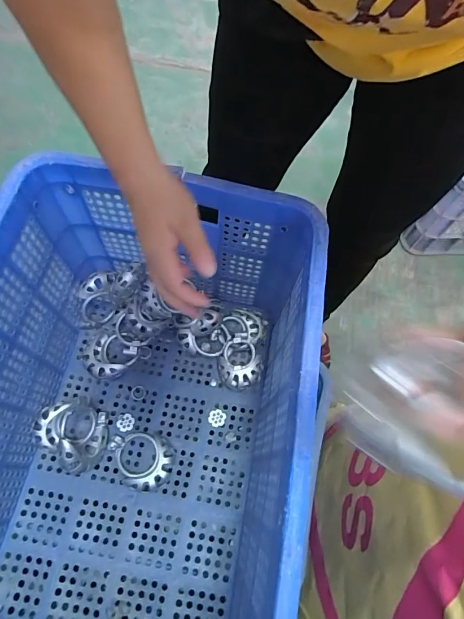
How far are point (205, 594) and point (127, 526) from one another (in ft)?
0.447

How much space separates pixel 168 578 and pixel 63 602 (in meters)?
0.136

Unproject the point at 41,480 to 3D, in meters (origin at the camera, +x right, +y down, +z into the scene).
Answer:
(-0.276, 0.248, 0.537)

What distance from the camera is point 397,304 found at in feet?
3.329

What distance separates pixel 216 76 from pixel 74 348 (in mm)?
461

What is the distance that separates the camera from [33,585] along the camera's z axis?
0.488 metres

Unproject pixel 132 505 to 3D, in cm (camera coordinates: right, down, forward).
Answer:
(-14.3, 28.0, 53.1)

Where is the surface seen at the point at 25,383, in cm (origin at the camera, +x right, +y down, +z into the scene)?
(-27.3, 9.8, 49.1)

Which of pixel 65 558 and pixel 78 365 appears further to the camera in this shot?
pixel 78 365

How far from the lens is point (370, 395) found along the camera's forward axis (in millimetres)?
898

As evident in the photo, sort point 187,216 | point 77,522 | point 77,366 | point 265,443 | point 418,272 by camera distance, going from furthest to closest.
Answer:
point 418,272
point 77,366
point 77,522
point 265,443
point 187,216

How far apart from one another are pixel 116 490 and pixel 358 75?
0.596 meters

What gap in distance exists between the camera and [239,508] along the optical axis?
533 millimetres

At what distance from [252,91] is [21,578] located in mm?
731

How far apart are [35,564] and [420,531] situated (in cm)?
48.5

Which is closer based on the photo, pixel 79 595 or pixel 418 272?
pixel 79 595

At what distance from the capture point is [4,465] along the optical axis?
1.568 feet

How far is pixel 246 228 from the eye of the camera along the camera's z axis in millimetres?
459

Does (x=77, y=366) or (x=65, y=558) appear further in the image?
(x=77, y=366)

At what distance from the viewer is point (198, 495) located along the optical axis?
0.542m

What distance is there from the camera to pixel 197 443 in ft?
1.874

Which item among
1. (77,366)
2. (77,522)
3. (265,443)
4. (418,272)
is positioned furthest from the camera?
(418,272)

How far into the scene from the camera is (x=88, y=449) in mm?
552
